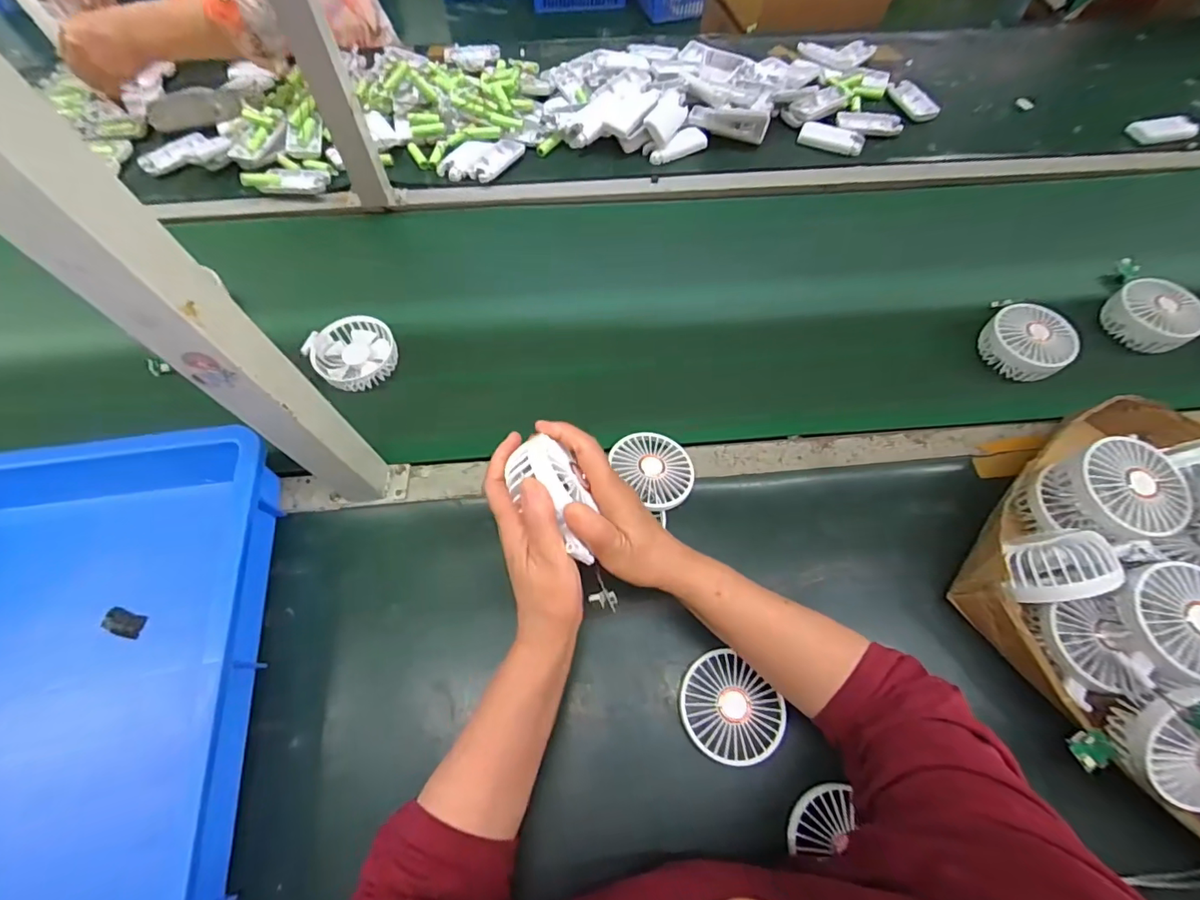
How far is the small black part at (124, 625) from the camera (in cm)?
46.3
